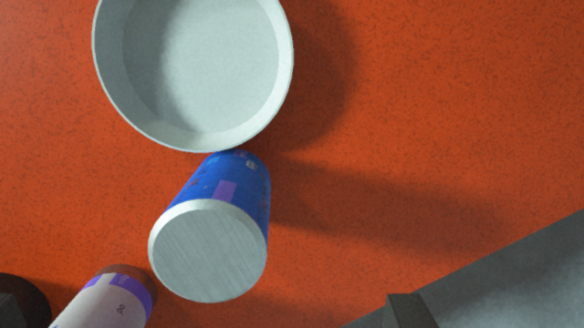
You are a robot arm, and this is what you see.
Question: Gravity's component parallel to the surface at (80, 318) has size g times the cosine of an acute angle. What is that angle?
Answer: 0 deg

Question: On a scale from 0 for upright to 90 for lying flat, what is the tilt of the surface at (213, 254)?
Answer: 90 deg

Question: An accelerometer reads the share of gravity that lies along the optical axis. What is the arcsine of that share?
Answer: 73 deg

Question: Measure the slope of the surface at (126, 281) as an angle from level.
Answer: 90 deg

